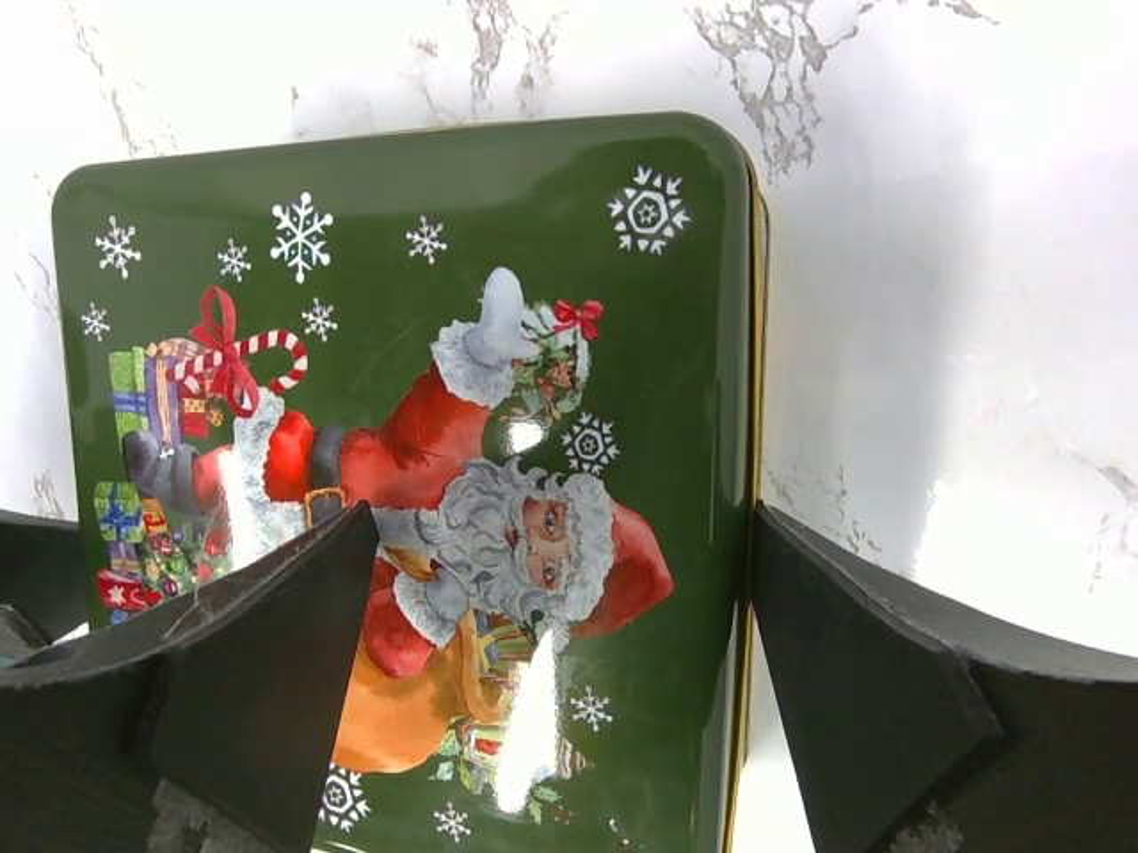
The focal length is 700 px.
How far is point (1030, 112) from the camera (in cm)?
15.4
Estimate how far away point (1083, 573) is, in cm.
16.1
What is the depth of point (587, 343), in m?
0.13
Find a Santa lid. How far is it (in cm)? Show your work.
Pixel: (637, 581)
Edges: (608, 571), (671, 590)
Apparent span = √((671 - 608)² + (590 - 571)²) = 66 px
Real span ≈ 1.3 cm
Depth = focal length × real span / apparent span = 700 × 1.3 / 66 = 13.8 cm
